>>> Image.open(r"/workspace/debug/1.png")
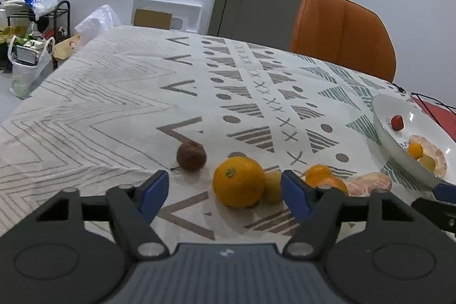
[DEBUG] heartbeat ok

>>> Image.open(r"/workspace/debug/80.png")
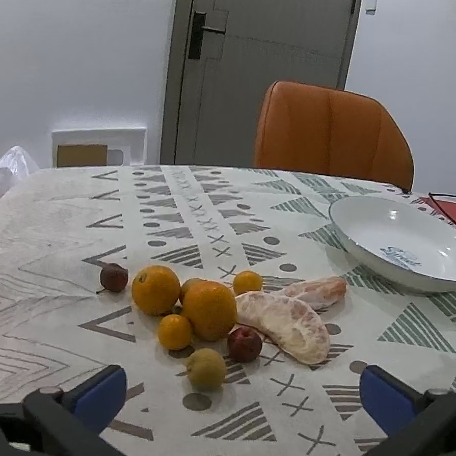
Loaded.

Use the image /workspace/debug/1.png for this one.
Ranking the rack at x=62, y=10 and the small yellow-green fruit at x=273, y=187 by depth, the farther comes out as the rack.
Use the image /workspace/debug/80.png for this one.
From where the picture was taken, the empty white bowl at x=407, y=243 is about 46.0 centimetres away.
